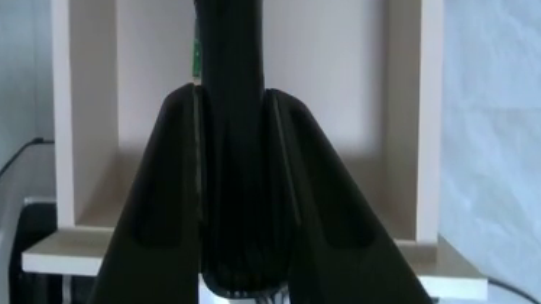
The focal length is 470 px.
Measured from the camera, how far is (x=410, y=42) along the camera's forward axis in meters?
0.461

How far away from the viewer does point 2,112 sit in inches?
38.10

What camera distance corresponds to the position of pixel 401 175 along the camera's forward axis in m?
0.503

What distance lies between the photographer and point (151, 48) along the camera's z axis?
55.9 cm

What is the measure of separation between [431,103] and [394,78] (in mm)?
100

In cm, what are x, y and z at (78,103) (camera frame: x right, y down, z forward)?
(-19.6, -4.9, 45.8)

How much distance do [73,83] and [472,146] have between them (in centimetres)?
78.6

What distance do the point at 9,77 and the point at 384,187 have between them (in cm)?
82.8

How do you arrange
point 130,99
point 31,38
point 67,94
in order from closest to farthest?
point 67,94 < point 130,99 < point 31,38

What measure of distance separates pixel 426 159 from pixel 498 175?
615 millimetres

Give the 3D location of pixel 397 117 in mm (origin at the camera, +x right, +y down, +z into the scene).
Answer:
(130, -37, 520)

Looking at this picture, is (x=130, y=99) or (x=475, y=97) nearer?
(x=130, y=99)

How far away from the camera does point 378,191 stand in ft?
1.867

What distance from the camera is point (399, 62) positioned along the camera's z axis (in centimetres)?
50.7

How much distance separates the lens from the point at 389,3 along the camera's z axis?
1.757 feet

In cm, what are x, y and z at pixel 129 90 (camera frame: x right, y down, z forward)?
(-17.6, -7.6, 56.4)

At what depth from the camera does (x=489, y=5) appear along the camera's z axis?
932mm

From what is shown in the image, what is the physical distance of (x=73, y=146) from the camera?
0.452 meters

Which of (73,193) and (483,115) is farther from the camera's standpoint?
(483,115)

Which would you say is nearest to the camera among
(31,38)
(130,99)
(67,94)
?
(67,94)

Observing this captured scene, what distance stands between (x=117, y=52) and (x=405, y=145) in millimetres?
345

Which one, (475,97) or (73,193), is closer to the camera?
(73,193)

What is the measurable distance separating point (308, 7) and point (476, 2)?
518 millimetres
